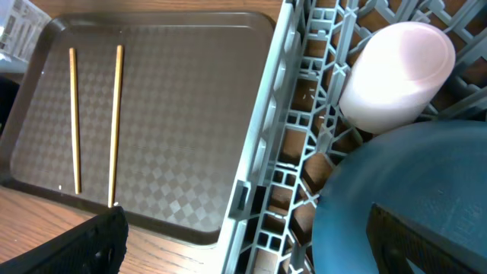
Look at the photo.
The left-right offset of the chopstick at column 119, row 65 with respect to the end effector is 7 inches to the left.
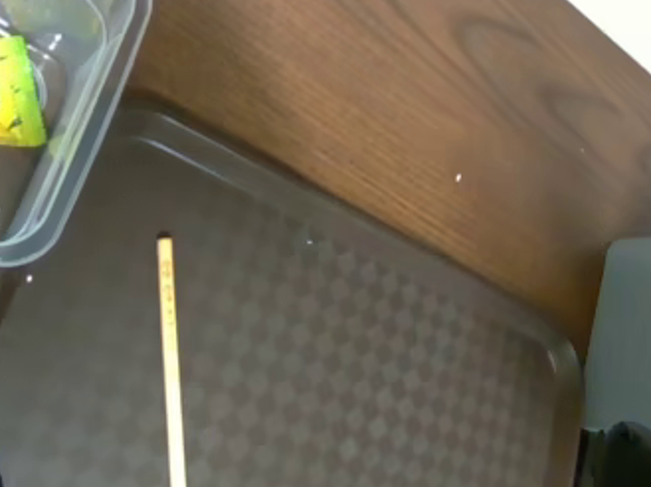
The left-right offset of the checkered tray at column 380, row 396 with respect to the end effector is 2 inches to the right.
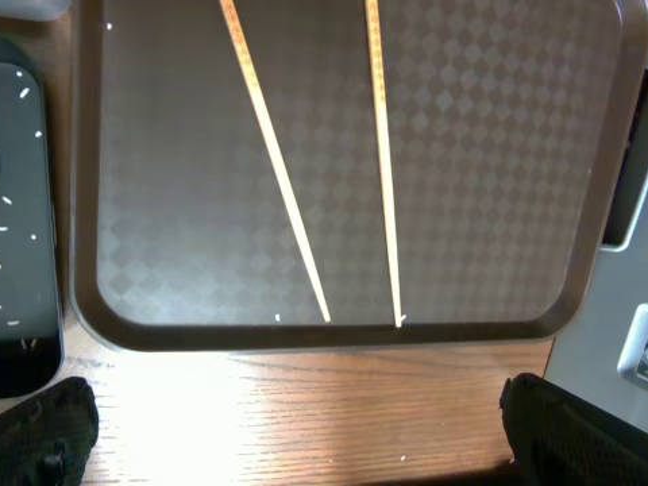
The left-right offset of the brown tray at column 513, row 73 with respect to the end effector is 6 inches to the right.
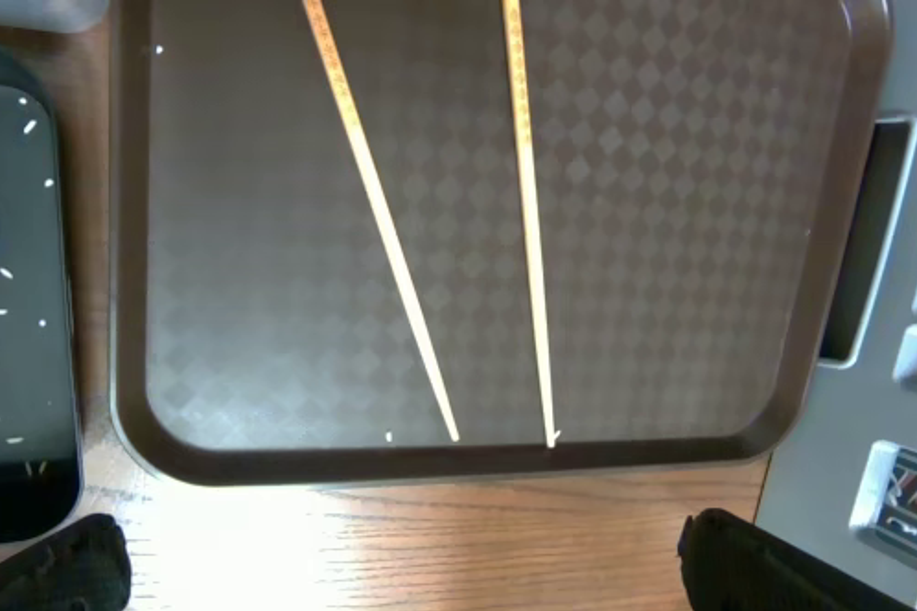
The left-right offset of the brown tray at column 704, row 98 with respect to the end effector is 7 inches to the right.
